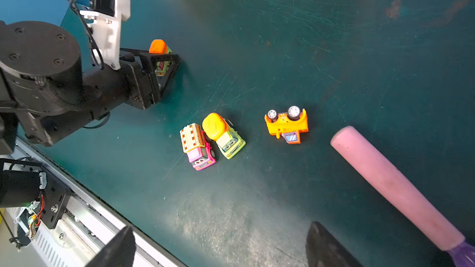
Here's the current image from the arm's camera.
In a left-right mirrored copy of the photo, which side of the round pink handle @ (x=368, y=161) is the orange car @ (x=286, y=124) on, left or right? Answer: right
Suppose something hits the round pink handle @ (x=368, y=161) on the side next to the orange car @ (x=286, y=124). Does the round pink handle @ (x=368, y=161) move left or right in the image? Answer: right
